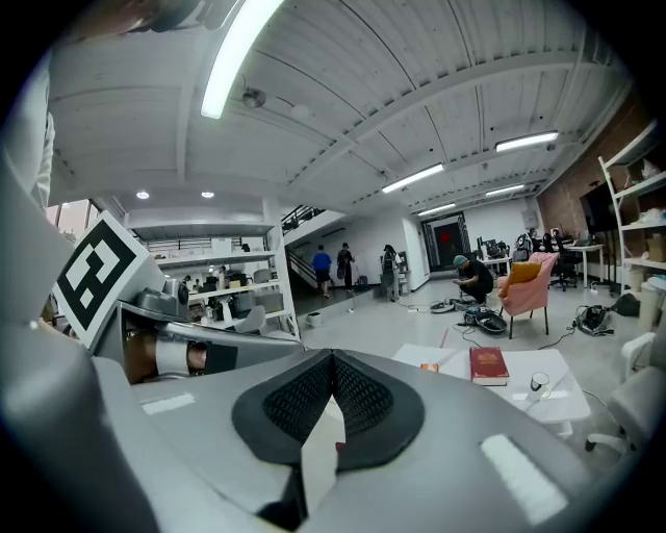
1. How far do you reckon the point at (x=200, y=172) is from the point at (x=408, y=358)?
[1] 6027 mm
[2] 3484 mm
2
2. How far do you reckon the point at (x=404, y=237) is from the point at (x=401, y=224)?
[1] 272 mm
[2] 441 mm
2
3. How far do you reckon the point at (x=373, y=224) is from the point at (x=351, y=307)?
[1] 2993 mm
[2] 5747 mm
1
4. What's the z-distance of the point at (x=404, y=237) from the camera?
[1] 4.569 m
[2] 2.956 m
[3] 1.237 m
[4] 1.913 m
1
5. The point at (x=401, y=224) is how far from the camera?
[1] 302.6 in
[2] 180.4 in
2
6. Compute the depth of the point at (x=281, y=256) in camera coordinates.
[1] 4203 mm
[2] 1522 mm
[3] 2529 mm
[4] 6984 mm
3
